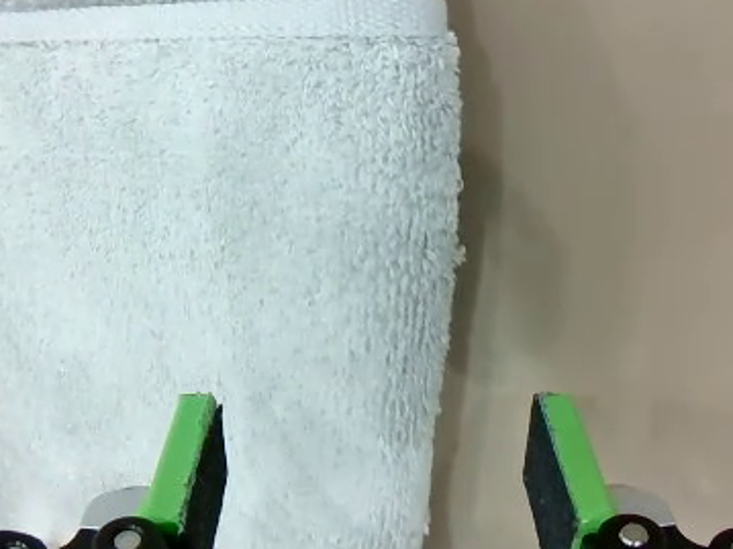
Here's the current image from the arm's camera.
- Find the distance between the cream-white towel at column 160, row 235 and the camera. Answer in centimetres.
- roughly 16.4 centimetres
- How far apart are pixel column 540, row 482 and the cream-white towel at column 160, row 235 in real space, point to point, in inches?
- roughly 3.8 inches
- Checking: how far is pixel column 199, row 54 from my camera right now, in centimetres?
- roughly 14.1 centimetres
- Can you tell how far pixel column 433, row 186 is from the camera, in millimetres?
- roughly 137 millimetres
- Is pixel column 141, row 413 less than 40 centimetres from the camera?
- yes
